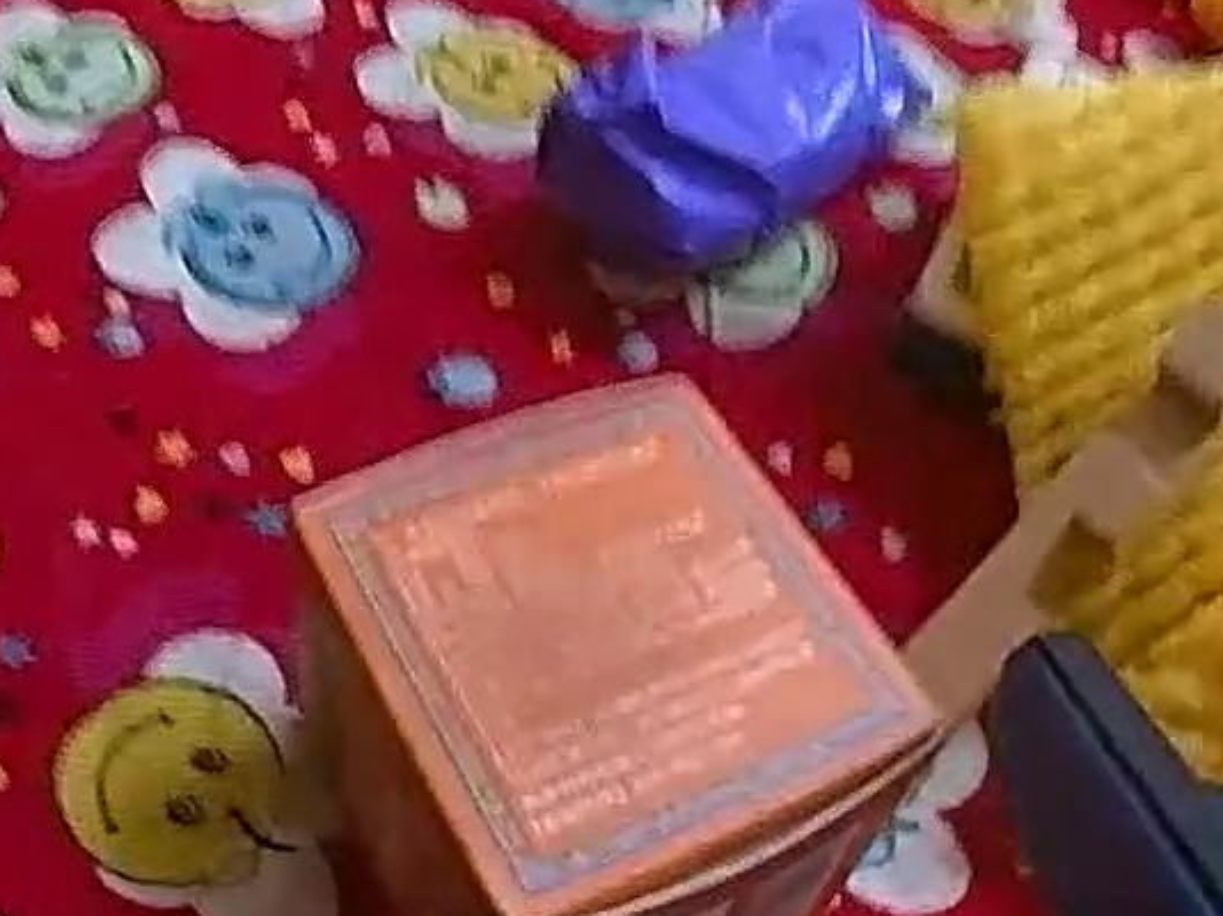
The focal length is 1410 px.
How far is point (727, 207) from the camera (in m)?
0.20
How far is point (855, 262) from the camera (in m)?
0.21
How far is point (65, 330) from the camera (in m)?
0.20
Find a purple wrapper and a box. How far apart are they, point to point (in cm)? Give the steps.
Purple wrapper: pixel (679, 161), depth ≈ 19.6 cm
Box: pixel (614, 720), depth ≈ 11.2 cm
Difference across the image ≈ 5.4 cm
Depth difference = 19.6 - 11.2 = 8.4 cm
Straight-line distance = √(difference across the image² + depth difference²) = √(5.4² + 8.4²) = 10.0 cm
